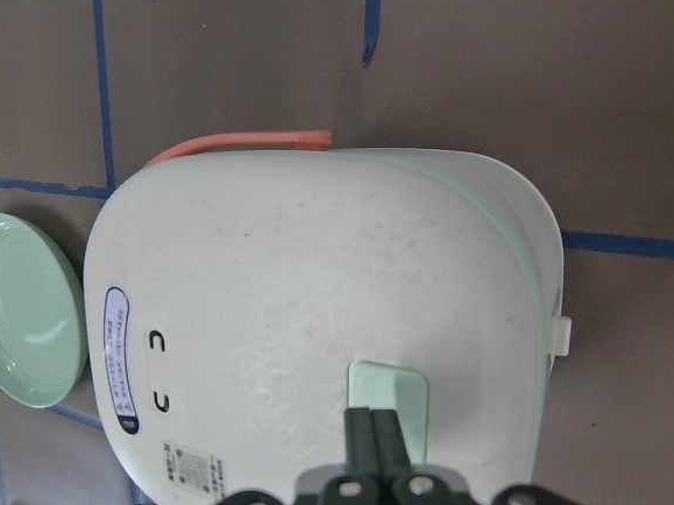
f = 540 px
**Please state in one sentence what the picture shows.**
The picture shows a gripper over a white plastic container with a coral handle and a pale green tab, with a pale green dish to its left, on a brown surface marked with strips of blue tape.

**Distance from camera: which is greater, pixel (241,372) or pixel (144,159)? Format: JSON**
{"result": "pixel (144,159)"}

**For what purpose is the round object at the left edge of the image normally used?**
Holding or serving food

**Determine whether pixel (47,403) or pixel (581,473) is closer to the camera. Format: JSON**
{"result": "pixel (581,473)"}

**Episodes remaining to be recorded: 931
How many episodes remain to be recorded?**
931 episodes

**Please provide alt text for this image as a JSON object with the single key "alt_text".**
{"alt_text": "A white plastic container with a coral handle beside a pale green dish on a brown surface marked with blue tape."}

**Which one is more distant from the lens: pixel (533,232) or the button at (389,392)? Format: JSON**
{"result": "pixel (533,232)"}

